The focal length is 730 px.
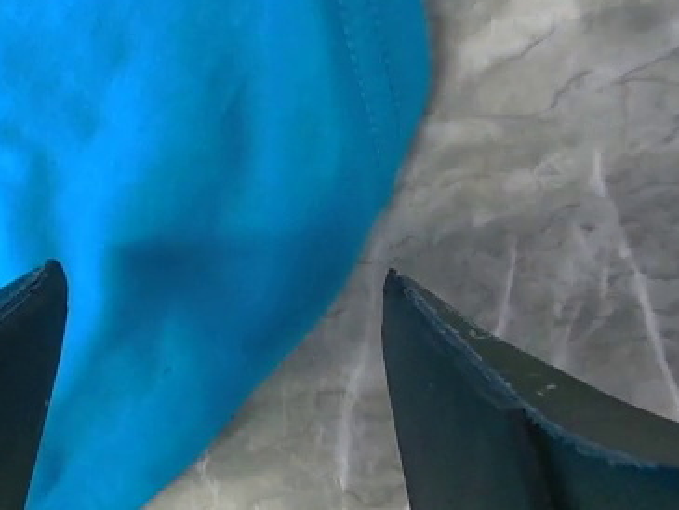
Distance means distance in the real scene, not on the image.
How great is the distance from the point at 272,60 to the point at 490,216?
0.060 m

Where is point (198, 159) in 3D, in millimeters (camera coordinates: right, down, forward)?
(-30, -21, 154)

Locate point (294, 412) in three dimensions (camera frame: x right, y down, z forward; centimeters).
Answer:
(-1.2, 3.9, 18.5)

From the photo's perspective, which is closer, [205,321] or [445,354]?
[445,354]

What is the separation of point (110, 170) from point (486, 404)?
0.100m

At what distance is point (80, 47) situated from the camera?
145 millimetres

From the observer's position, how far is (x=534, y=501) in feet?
0.247

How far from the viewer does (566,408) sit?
3.38 inches

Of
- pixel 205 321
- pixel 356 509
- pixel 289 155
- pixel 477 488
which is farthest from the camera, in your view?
pixel 356 509

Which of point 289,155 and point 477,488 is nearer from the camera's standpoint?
point 477,488

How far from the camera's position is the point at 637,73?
155 mm

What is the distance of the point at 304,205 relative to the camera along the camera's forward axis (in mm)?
153

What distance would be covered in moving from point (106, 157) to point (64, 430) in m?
0.076

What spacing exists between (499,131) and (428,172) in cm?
1.7

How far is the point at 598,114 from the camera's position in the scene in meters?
0.158

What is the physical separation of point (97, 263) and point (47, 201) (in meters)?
0.018

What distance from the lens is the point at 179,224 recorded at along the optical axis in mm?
159

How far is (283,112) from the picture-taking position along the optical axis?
145 millimetres

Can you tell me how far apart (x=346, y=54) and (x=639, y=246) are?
0.254 feet

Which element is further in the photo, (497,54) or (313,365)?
(313,365)

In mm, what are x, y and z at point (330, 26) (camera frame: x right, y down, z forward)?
(-2, -42, 133)

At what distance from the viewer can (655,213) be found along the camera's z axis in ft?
0.533

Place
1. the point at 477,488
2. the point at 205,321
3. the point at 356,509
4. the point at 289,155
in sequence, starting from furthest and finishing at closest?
the point at 356,509 → the point at 205,321 → the point at 289,155 → the point at 477,488
